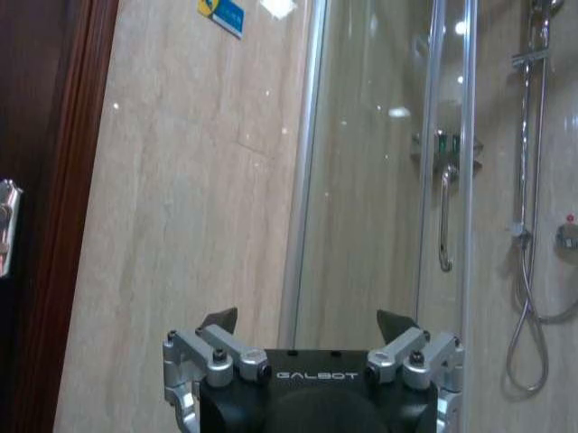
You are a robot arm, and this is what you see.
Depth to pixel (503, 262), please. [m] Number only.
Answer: 1.129
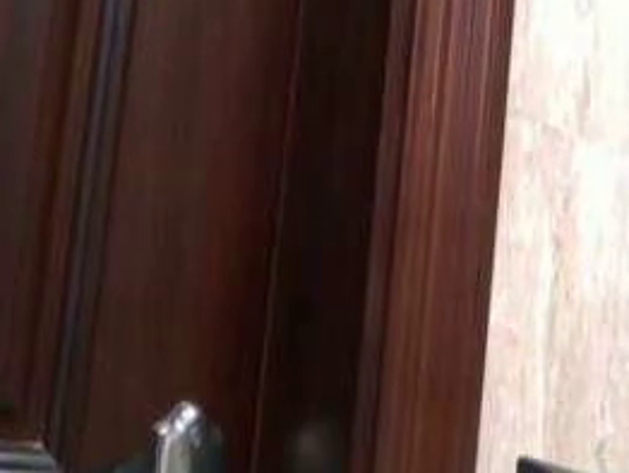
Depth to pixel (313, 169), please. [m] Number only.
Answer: 0.478
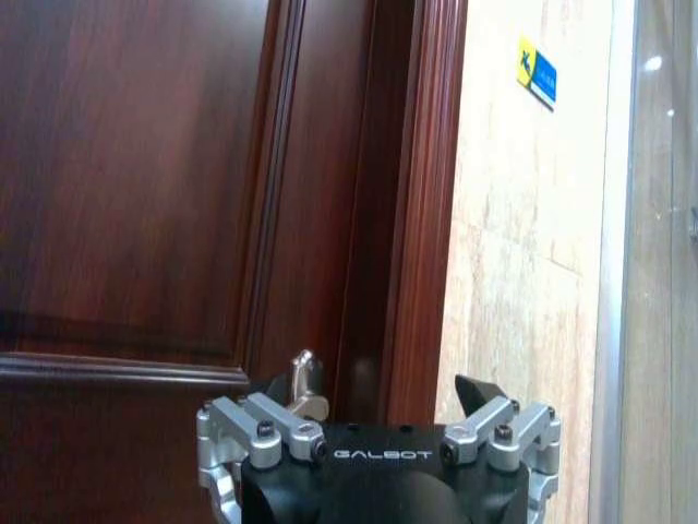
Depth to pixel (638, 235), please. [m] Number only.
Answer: 0.721
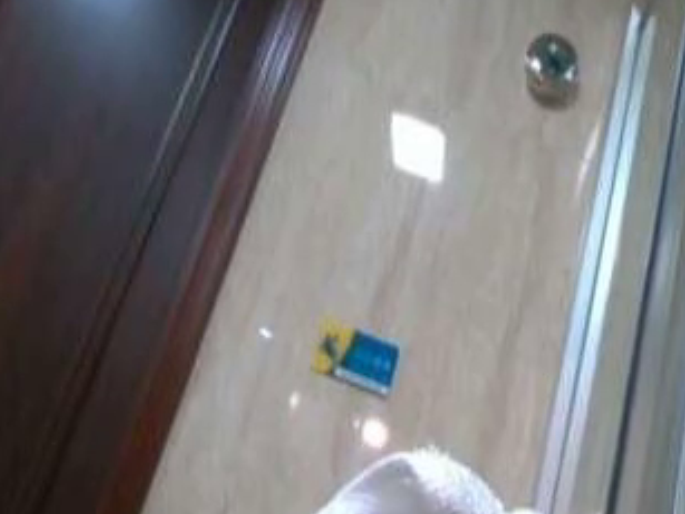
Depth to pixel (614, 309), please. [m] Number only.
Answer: 0.976
